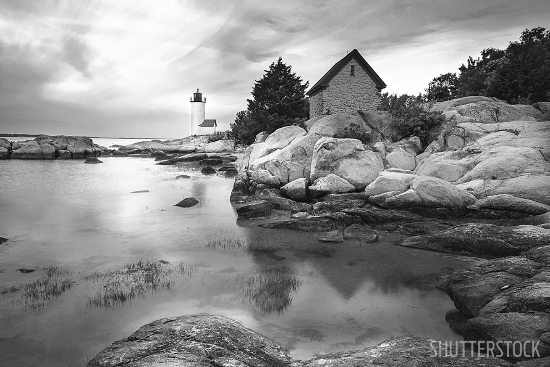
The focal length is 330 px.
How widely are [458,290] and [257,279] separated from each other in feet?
18.2

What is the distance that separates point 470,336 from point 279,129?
977 inches

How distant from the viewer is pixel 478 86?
34.4 m

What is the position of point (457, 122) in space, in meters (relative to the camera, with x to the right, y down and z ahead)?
(13.38, -4.43, 23.88)

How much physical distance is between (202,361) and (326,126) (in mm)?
22001

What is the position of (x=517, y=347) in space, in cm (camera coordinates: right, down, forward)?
(419, 283, 563)

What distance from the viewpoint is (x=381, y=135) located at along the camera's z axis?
1003 inches

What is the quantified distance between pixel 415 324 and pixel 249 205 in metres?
12.0

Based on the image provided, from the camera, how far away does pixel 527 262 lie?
29.8 feet

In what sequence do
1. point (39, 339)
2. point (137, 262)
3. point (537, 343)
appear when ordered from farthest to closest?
point (137, 262), point (39, 339), point (537, 343)

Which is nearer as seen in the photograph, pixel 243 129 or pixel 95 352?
pixel 95 352

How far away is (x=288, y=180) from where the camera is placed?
73.6 feet

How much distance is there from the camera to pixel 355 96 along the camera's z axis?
3578 centimetres

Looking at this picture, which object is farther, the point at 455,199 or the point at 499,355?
the point at 455,199

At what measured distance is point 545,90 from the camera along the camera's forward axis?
28875 mm

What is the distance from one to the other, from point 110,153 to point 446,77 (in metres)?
73.9

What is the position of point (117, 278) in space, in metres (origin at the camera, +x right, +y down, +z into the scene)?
(-4.84, 2.93, 10.02)

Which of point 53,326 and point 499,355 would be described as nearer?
point 499,355

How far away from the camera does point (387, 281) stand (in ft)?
33.2

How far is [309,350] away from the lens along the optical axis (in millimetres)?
6523

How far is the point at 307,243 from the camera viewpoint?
13.8m

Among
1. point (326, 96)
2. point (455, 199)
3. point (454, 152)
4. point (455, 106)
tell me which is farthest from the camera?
point (326, 96)

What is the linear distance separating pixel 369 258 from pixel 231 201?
13002 millimetres
